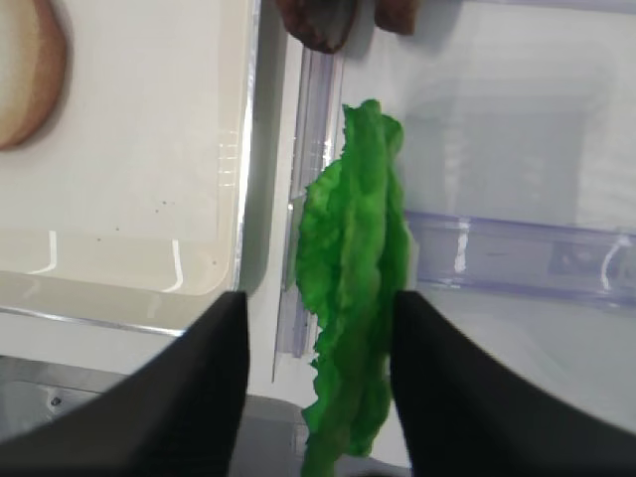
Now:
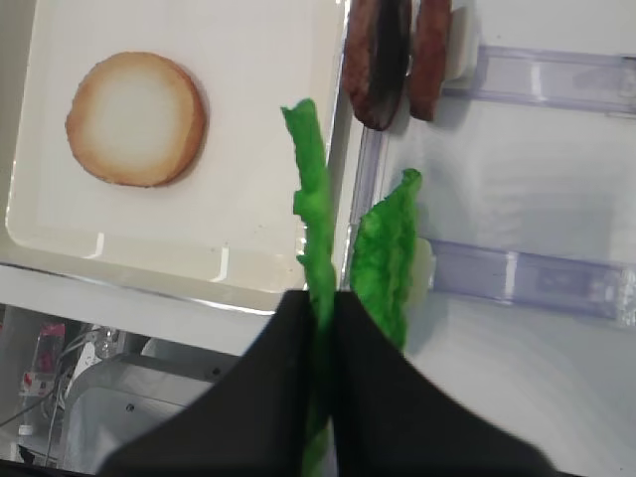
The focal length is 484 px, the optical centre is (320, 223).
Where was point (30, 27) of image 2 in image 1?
out of view
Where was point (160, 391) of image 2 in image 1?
[91, 381]
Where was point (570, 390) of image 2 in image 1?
[594, 397]
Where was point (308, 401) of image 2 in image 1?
on the gripper
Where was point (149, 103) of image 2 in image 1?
out of view
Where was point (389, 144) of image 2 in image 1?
[344, 74]
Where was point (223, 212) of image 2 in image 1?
[108, 184]
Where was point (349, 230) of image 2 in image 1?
[290, 206]
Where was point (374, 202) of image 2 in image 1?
[325, 162]
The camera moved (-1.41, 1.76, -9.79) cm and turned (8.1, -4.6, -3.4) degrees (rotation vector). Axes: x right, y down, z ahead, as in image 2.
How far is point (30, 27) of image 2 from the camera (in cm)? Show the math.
Match in image 1: out of view, so can't triangulate
Depth by eye ≈ 36.9 cm
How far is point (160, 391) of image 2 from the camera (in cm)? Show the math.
Match in image 1: (91, 381)
Lens distortion: small
Without the rotation = (91, 381) rotated by (-8.1, 4.6, 3.4) degrees = (115, 440)
Shift in y = 440 − 391 = 49 px
Pixels from centre = 440 − 223 = 217 px
Depth = (focal length × move down − pixels from centre × move ahead) / shift = (484 × 1.76 − 217 × (-9.79)) / 49 = (851.84 − (-2124.43)) / 49 = 2976.27 / 49 = 60.7 cm
